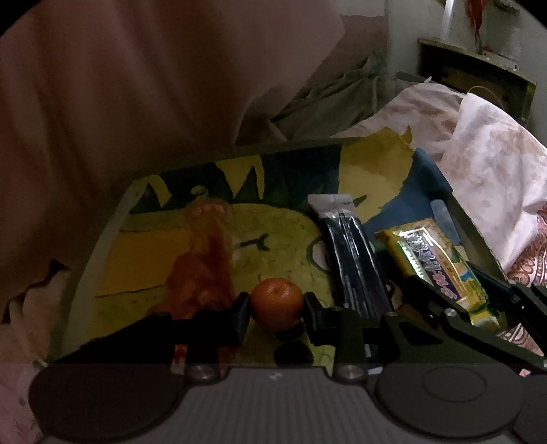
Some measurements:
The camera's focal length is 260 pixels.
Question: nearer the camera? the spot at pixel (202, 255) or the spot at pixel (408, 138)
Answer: The spot at pixel (202, 255).

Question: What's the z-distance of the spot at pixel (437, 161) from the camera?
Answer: 26.2 centimetres.

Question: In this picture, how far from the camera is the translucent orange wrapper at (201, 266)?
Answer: 16.8 centimetres.

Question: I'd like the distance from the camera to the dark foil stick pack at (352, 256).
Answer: 19.1 centimetres.

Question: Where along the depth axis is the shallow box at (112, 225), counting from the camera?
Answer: 24.1 centimetres.

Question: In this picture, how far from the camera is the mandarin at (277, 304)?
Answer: 13.4 centimetres.

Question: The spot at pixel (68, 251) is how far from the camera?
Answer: 21.4 centimetres.

